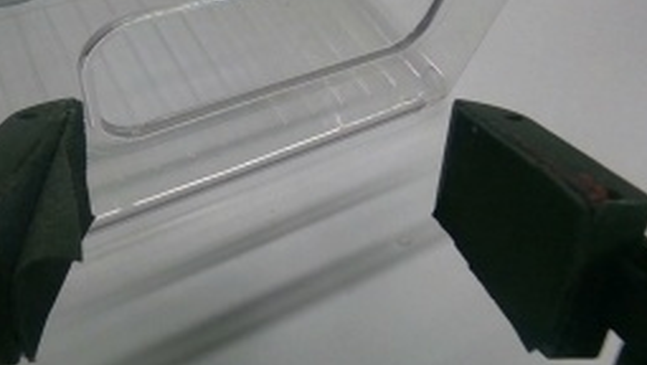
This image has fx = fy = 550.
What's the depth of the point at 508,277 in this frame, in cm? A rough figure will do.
I'd estimate 9 cm.
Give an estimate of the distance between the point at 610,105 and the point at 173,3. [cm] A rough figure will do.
I get 17 cm.
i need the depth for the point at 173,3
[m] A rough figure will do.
0.09 m.
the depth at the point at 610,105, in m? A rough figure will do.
Roughly 0.21 m.
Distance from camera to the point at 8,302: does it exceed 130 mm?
No.
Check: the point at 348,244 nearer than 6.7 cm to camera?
No.
